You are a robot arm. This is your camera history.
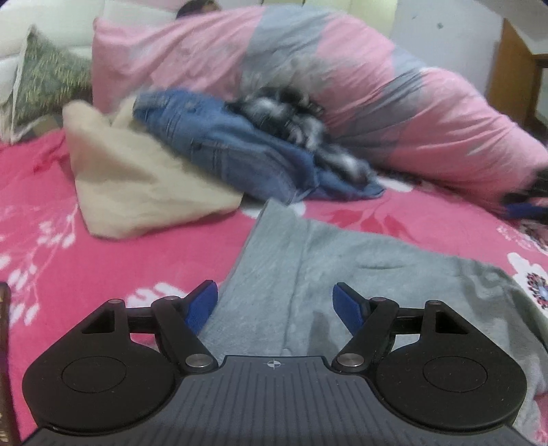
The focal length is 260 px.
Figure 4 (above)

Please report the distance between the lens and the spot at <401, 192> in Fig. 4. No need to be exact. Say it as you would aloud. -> four hundred seventy-four millimetres
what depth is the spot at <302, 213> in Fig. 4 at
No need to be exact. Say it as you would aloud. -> three hundred eighteen millimetres
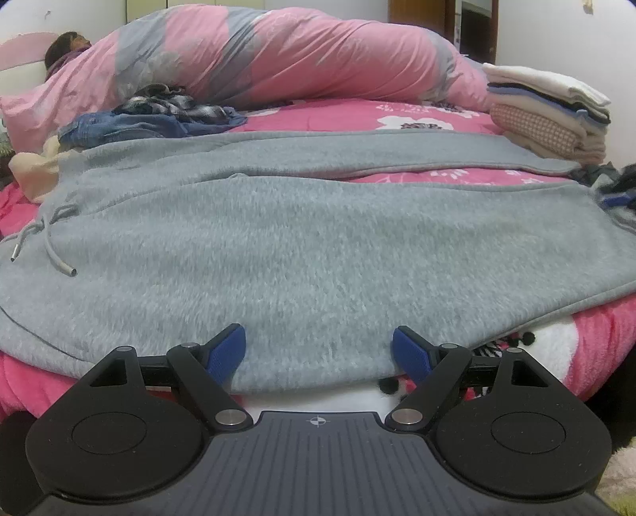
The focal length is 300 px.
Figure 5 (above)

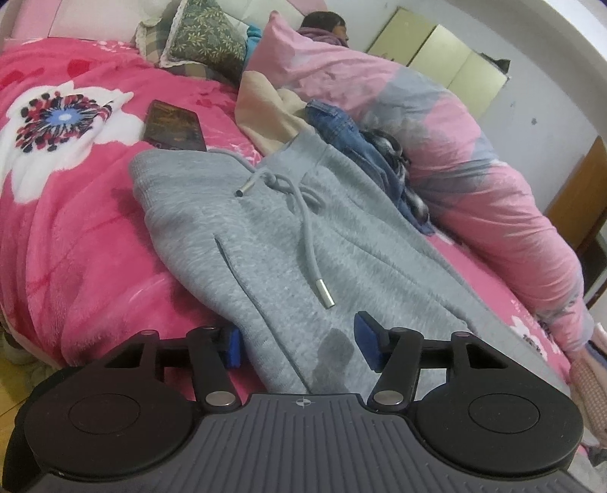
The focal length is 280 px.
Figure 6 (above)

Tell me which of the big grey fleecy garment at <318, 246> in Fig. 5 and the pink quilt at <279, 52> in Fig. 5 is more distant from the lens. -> the pink quilt
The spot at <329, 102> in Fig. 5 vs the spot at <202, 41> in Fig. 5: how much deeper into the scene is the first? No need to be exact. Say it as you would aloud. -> two hundred twelve millimetres
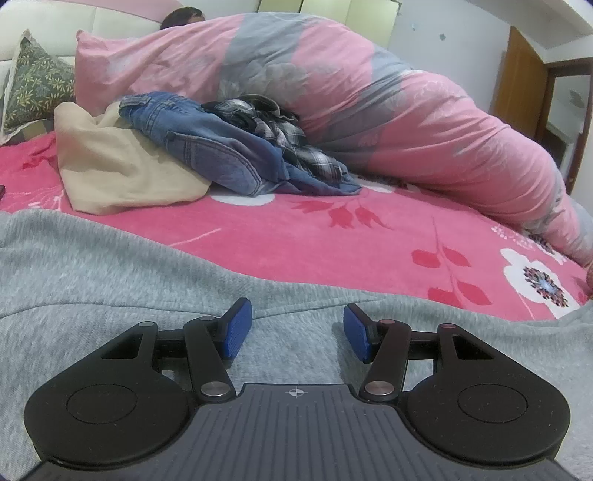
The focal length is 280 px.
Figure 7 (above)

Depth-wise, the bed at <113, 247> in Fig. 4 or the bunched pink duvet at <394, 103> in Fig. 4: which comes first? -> the bed
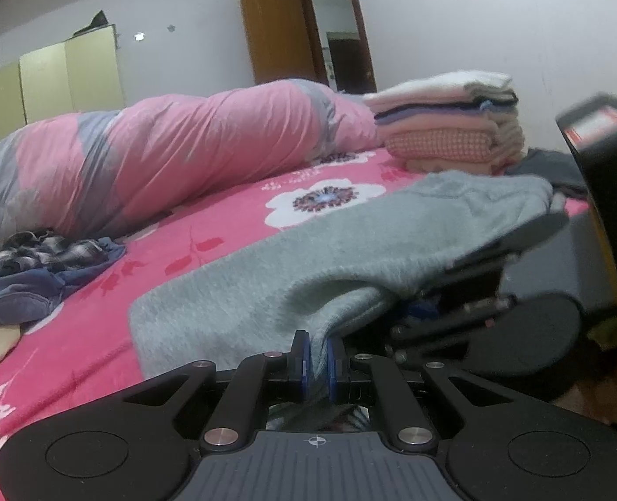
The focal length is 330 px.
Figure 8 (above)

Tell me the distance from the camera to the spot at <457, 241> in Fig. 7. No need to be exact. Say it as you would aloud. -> four hundred seven millimetres
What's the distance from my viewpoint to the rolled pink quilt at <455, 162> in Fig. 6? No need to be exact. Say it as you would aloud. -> six hundred twenty-two millimetres
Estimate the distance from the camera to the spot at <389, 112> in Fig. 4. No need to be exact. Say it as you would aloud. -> four hundred twenty-seven millimetres
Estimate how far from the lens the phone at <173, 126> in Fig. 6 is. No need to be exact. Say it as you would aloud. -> two hundred eighty-seven millimetres
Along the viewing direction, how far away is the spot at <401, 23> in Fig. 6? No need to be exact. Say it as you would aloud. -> one thousand six hundred eighty-two millimetres
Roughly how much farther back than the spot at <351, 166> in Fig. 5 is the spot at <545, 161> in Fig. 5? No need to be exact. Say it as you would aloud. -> one hundred twenty-one millimetres
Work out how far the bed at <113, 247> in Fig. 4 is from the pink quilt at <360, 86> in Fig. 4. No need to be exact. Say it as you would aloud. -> four hundred sixty-three millimetres
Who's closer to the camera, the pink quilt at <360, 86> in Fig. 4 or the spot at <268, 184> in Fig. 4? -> the spot at <268, 184> in Fig. 4
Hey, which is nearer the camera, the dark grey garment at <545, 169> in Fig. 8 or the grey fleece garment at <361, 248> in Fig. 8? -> the grey fleece garment
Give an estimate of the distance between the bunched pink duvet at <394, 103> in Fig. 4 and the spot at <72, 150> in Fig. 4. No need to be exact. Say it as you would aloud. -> five hundred forty-one millimetres
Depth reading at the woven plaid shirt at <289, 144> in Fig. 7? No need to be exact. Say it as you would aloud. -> four hundred thirteen millimetres
